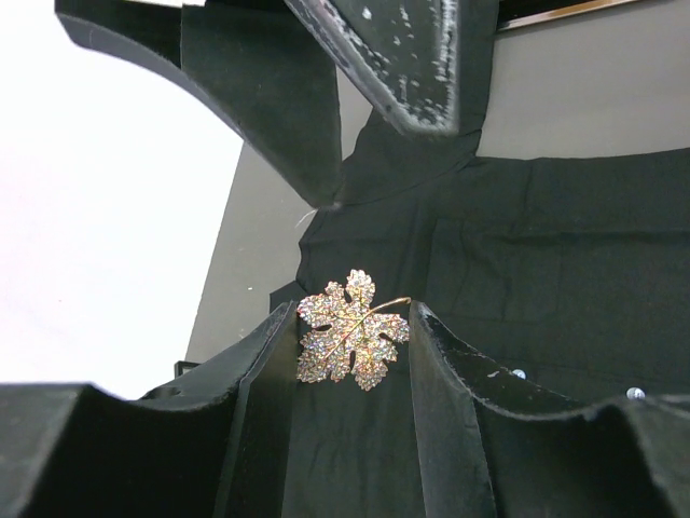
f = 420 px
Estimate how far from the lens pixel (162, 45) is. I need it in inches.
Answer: Around 5.8 in
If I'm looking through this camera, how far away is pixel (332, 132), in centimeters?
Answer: Around 16.6 cm
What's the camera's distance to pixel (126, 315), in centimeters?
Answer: Around 63.5 cm
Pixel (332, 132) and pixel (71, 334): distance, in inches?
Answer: Around 22.8 in
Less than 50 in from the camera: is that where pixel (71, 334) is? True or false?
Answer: True
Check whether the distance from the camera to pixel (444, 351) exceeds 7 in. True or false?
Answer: False
